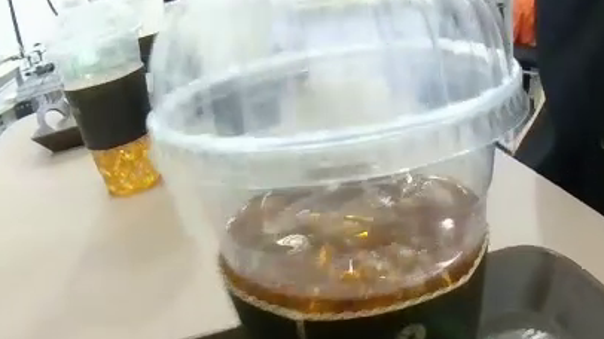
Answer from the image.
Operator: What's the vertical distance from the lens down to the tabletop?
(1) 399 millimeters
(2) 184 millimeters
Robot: 2
